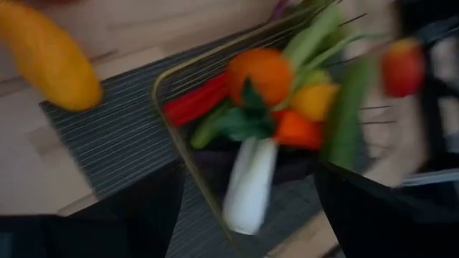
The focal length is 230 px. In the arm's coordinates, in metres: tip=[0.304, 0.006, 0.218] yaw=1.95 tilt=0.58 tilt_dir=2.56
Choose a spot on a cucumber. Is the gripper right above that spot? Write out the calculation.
Cucumber: pixel (340, 149)
Where the gripper would land: (159, 141)
Error right in the picture ≈ 0.185 m
Error up in the picture ≈ -0.008 m
Picture right, in the arm's axes = (cos(yaw), sin(yaw)) = (cos(1.95), sin(1.95)) = (-0.370, 0.929)
Picture up, in the arm's axes = (-sin(yaw), cos(yaw)) = (-0.929, -0.370)
Move = error right × picture right + error up × picture up = 0.185 × (-0.370, 0.929) + (-0.008) × (-0.929, -0.370) = (-0.061, 0.175) m
Target = tip + move = (0.304, 0.006) + (-0.061, 0.175) = (0.243, 0.181) m
Length of the move = √((-0.061)² + 0.175²) = 0.185 m
Lined up (within 0.02 m)? 0.185 ≥ 0.02, so no
